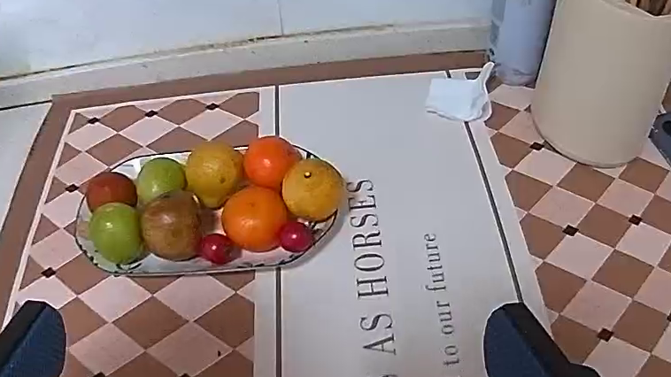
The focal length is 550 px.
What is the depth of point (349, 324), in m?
0.467
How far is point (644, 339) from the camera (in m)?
0.398
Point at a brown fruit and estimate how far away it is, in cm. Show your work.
Position in the image: (170, 223)
Endpoints: (165, 194), (178, 260)
Size in pixels = sqrt((178 - 165)^2 + (260 - 194)^2) = 67 px
True size: about 6.3 cm
Distance from the camera = focal length * true size / size in pixels = 550 * 6.3 / 67 = 51.7 cm
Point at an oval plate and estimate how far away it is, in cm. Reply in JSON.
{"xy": [150, 266], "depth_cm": 52.0}
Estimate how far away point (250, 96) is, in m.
0.699
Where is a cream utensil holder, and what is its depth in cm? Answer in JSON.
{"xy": [608, 67], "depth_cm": 45.8}
